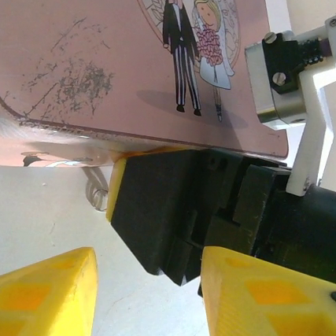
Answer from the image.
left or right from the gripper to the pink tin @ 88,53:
left
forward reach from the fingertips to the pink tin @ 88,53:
6.1 cm
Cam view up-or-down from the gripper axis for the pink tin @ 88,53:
up
